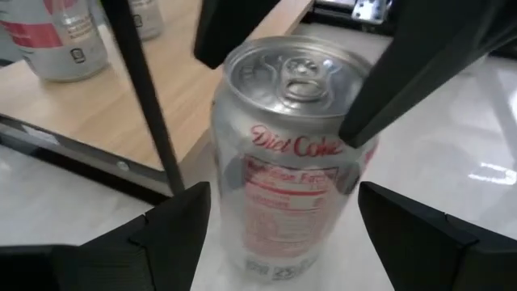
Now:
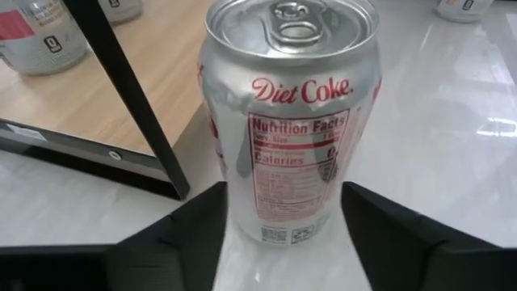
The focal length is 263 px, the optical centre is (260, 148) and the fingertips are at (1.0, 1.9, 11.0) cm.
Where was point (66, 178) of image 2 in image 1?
[69, 182]
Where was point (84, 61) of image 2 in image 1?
[102, 73]
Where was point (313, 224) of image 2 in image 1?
[296, 265]
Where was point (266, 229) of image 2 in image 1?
[249, 261]
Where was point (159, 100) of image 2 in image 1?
[172, 115]
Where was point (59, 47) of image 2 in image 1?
[83, 58]
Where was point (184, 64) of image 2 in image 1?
[198, 85]
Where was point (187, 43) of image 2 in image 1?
[202, 66]
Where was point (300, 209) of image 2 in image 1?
[284, 249]
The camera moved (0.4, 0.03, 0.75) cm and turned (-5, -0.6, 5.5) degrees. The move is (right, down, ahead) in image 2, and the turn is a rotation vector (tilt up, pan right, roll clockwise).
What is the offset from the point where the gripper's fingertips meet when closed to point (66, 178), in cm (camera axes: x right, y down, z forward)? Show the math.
Same point in image 1: (69, 182)
Lens distortion: small
Corrected for the turn = (69, 182) rotated by (5, 0.6, -5.5) degrees = (78, 176)
Disparity in x = 78 - 66 = 12 px
Pixels from centre = 78 - 260 = -182 px
Depth = (focal length * move right - pixels from centre * move ahead) / disparity = (263 * 0.4 - (-182) * 0.75) / 12 = (105.2 - (-136.5)) / 12 = 241.7 / 12 = 20.1 cm
Right of the camera: about -15.1 cm
Down from the camera: about 2.3 cm
From the fingertips = (right, down, depth) - fingertips = (-15.1, 2.3, 20.1) - (1.0, 1.9, 11.0) = (-16.1, 0.4, 9.1) cm
Between the fingers? no
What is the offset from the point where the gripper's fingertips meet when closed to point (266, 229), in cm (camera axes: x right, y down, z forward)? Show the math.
Same point in image 1: (249, 261)
Lens distortion: small
Corrected for the turn = (249, 261) rotated by (5, 0.6, -5.5) degrees = (262, 235)
Disparity in y = 235 - 229 = 6 px, too small to triangulate
Depth by eye: about 13.7 cm
Right of the camera = (x - centre x) * depth / focal length = (266 - 260) * 13.7 / 263 = 0.3 cm
Down from the camera = (y - centre y) * depth / focal length = (229 - 148) * 13.7 / 263 = 4.2 cm
From the fingertips = (right, down, depth) - fingertips = (0.3, 4.2, 13.7) - (1.0, 1.9, 11.0) = (-0.7, 2.3, 2.7) cm
Between the fingers? no
